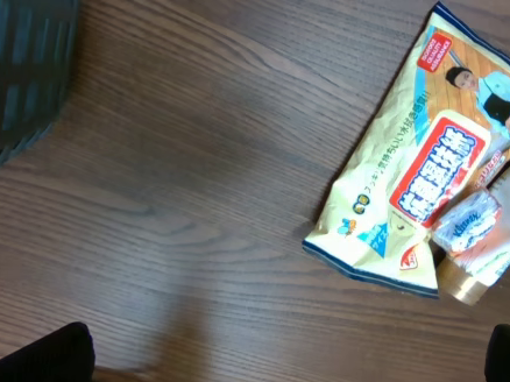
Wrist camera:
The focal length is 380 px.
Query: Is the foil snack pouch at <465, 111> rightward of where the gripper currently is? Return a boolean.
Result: true
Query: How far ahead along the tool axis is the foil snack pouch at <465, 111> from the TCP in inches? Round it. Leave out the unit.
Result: 10
